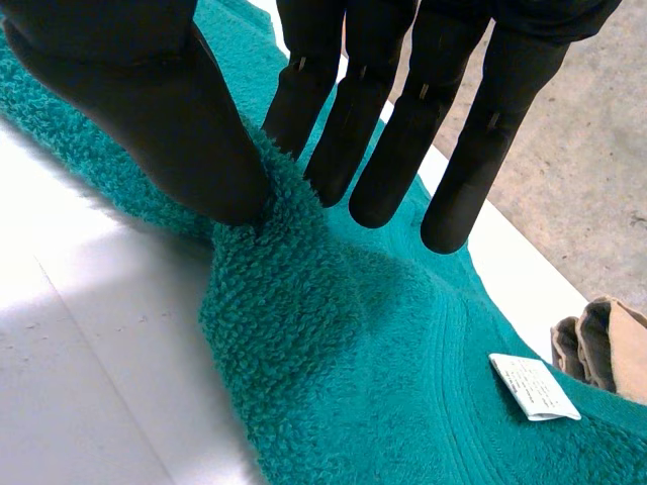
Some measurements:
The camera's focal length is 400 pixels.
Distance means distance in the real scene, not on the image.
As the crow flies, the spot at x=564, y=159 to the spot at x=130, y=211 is fifty-one centimetres.
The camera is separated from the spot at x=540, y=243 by fifty-three centimetres.
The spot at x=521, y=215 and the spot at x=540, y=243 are four centimetres apart.
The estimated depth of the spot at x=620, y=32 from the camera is forty-three centimetres.
